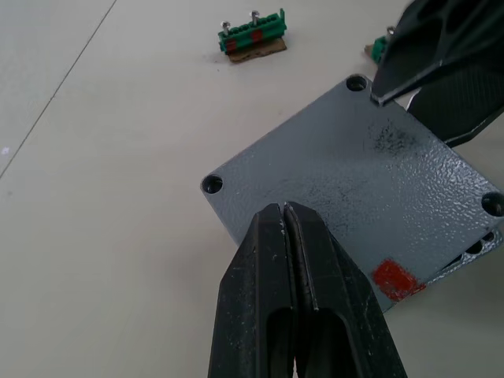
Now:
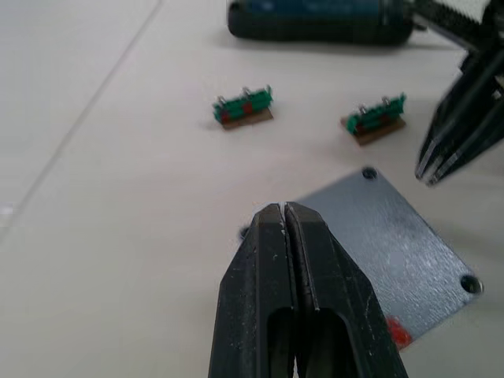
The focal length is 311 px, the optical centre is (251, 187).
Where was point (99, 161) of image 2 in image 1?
[97, 99]
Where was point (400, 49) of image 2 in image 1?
out of view
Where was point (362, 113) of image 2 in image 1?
[391, 35]
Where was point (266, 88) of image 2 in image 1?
[279, 13]
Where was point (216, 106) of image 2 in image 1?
[221, 35]
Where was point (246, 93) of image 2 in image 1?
[255, 18]
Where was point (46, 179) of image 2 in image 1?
[43, 120]
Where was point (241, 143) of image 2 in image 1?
[250, 77]
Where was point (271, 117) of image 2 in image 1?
[284, 48]
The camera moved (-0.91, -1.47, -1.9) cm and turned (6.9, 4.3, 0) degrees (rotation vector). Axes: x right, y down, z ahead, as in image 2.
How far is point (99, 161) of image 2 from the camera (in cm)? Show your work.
Same point in image 1: (97, 99)
Lens distortion: small
Corrected for the turn = (97, 99) rotated by (-6.9, -4.3, 0) degrees = (71, 136)
Shift in x = 71 - 99 = -28 px
Pixels from centre = 71 - 251 = -180 px
Depth = (focal length * move right - pixels from centre * move ahead) / shift = (311 * (-0.91) - (-180) * (-1.9)) / (-28) = (-283.01 - 342) / (-28) = -625.01 / (-28) = 22.3 cm
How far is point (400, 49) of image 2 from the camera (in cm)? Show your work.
Same point in image 1: out of view, so can't triangulate
Depth ≈ 27.0 cm
